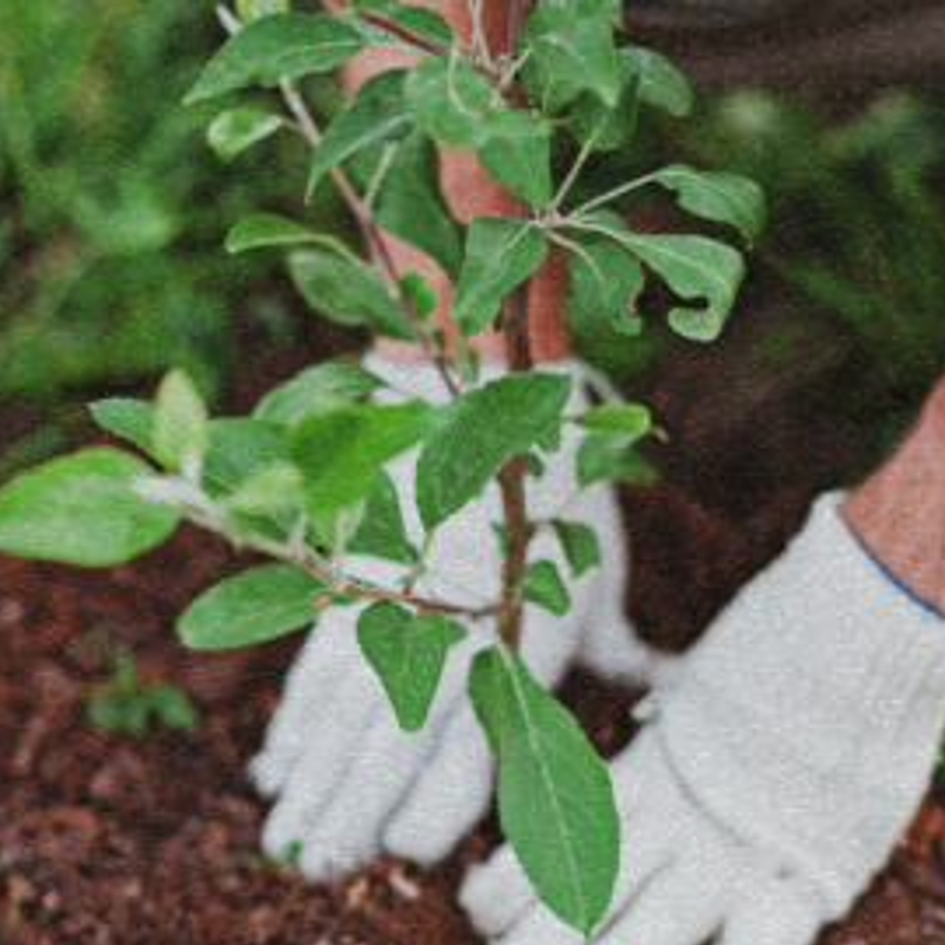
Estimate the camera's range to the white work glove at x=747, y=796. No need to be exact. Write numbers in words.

Six hundred forty-four millimetres

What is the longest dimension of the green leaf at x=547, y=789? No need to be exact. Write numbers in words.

Seventy-nine millimetres

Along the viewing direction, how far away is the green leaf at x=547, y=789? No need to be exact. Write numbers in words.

Four hundred ninety-nine millimetres

